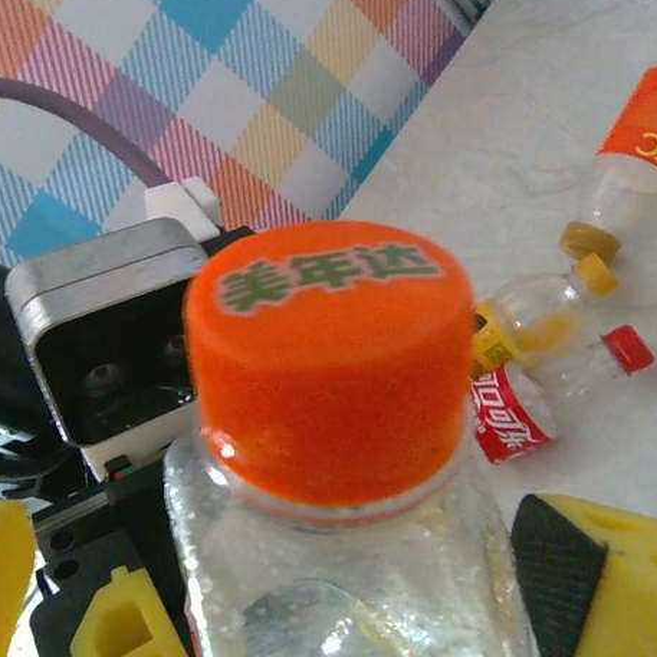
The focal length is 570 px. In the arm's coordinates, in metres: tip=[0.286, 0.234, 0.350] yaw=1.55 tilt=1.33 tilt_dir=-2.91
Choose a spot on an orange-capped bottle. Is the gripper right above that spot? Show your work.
Orange-capped bottle: at (321, 355)
Spot straight below the gripper: right of the image
Error right in the image ≈ 0.041 m (measured parallel to the ground, though from here the point appears left of the landing spot)
Error up in the image ≈ -0.008 m
Image right, in the arm's axes = (cos(yaw), sin(yaw)) = (cos(1.55), sin(1.55)) = (0.021, 1.000)
Image up, in the arm's axes = (-sin(yaw), cos(yaw)) = (-1.000, 0.021)
Move = error right * image right + error up * image up = 0.041 * (0.021, 1.000) + (-0.008) * (-1.000, 0.021) = (0.009, 0.041) m
Target = tip + move = (0.286, 0.234) + (0.009, 0.041) = (0.295, 0.275) m
Length of the move = sqrt(0.009^2 + 0.041^2) = 0.042 m
Lined up (within 0.02 m)? 0.042 >= 0.02, so no
